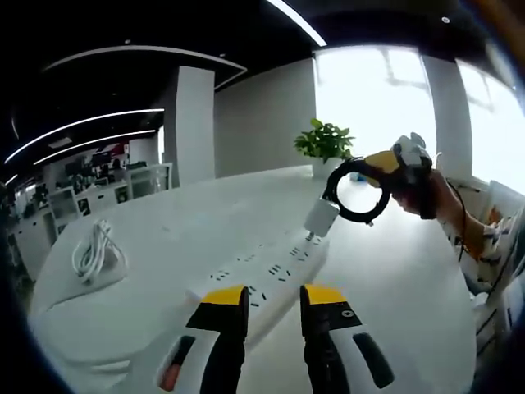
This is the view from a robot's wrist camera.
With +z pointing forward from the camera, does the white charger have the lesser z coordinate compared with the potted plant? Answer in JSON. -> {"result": "yes"}
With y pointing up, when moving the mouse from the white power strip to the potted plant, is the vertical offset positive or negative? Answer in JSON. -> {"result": "positive"}
